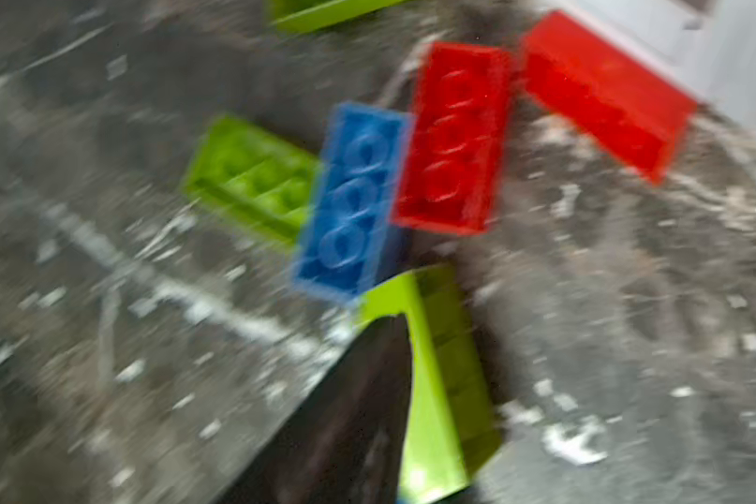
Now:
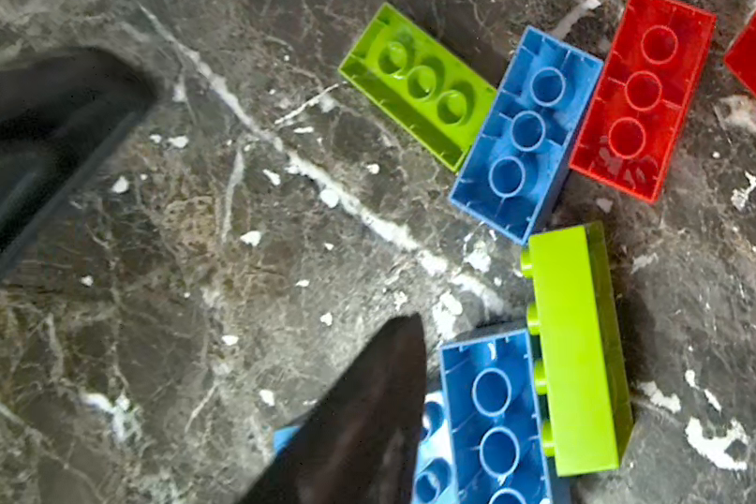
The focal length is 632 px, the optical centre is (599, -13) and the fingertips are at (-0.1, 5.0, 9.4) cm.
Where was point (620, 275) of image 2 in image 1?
[469, 309]
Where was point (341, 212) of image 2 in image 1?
[209, 323]
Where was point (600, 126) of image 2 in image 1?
[416, 176]
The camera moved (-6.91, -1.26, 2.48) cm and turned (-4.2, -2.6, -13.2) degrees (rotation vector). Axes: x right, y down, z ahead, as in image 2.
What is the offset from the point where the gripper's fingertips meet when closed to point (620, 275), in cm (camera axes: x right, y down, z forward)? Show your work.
Match in image 1: (469, 309)
Lens distortion: small
Without the rotation = (469, 309) rotated by (4.2, 2.6, 13.2) degrees = (440, 217)
Disparity in x = 440 − 620 = -180 px
Pixels from centre = 440 − 599 = -159 px
Depth = (focal length × move right − pixels from centre × move ahead) ÷ disparity = (632 × (-6.91) − (-159) × 2.48) ÷ (-180) = (-4367.12 − (-394.32)) ÷ (-180) = -3972.8 ÷ (-180) = 22.1 cm
Right of the camera ≈ 0.7 cm
Down from the camera ≈ 9.4 cm
Offset = (right, down, depth) − fingertips = (0.7, 9.4, 22.1) − (-0.1, 5.0, 9.4) = (0.8, 4.4, 12.7) cm
Between the fingers? no
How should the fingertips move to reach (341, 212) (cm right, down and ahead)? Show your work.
Match in image 1: (209, 323)
Lens distortion: small
Without the rotation = (209, 323) rotated by (4.2, 2.6, 13.2) degrees = (201, 170)
Disparity in x = 201 − 341 = -140 px
Pixels from centre = 201 − 599 = -398 px
Depth = (focal length × move right − pixels from centre × move ahead) ÷ disparity = (632 × (-6.91) − (-398) × 2.48) ÷ (-140) = (-4367.12 − (-987.04)) ÷ (-140) = -3380.08 ÷ (-140) = 24.1 cm
Right of the camera ≈ -9.9 cm
Down from the camera ≈ 8.0 cm
Offset = (right, down, depth) − fingertips = (-9.9, 8.0, 24.1) − (-0.1, 5.0, 9.4) = (-9.8, 3.0, 14.7) cm
Between the fingers? no
